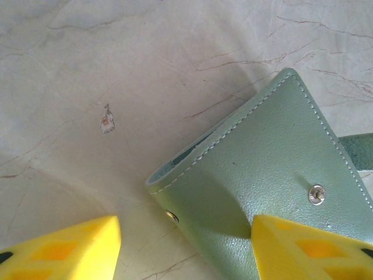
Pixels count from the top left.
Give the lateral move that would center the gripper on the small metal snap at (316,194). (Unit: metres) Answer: right by 0.06 metres
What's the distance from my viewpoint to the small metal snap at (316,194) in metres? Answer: about 0.10 metres
